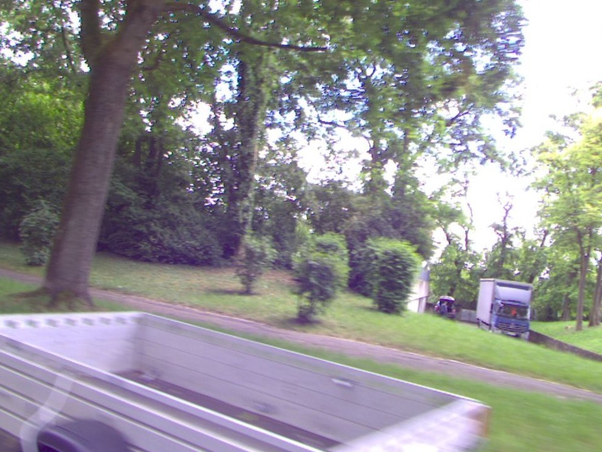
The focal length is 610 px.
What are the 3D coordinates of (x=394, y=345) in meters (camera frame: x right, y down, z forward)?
(1.72, 2.13, 11.14)

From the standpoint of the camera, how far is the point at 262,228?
22060 mm

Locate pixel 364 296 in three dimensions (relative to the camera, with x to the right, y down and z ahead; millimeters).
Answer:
(2111, 2237, 19917)

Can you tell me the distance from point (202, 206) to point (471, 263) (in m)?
39.9

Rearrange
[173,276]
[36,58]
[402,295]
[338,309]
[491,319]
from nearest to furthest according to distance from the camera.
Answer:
[338,309]
[402,295]
[173,276]
[36,58]
[491,319]

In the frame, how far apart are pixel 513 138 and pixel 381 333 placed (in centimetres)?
2014

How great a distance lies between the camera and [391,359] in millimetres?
9561

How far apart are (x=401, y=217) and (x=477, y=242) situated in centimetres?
4044

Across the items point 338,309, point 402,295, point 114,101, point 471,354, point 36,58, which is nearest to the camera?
point 114,101

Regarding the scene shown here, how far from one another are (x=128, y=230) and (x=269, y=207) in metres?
4.82

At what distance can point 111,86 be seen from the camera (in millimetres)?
8839

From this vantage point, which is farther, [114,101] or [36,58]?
[36,58]

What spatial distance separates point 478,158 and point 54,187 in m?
16.9

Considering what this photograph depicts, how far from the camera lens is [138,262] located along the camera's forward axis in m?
20.4

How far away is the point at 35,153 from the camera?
22.9 m

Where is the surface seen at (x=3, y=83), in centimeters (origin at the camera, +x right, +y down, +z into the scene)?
(-1003, -462, 2178)

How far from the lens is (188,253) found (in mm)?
20547

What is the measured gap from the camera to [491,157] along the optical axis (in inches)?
1037

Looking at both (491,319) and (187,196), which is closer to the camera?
(187,196)

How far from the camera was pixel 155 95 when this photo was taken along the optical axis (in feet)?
42.8

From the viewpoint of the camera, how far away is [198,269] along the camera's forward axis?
20.2m

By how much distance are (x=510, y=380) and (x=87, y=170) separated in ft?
21.9

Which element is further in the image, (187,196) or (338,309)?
(187,196)
